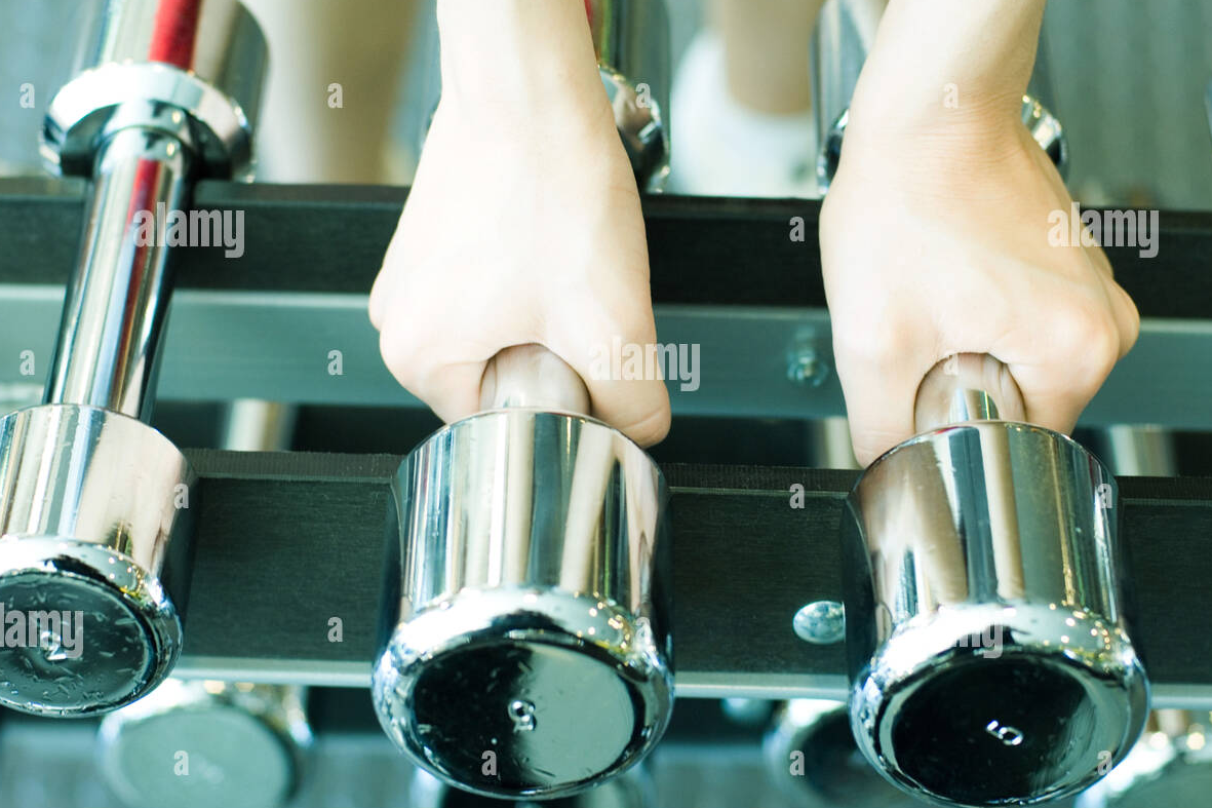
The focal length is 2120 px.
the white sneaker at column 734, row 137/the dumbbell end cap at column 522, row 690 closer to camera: the dumbbell end cap
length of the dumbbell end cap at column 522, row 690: 2.8 in
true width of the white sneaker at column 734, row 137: 3.3 in
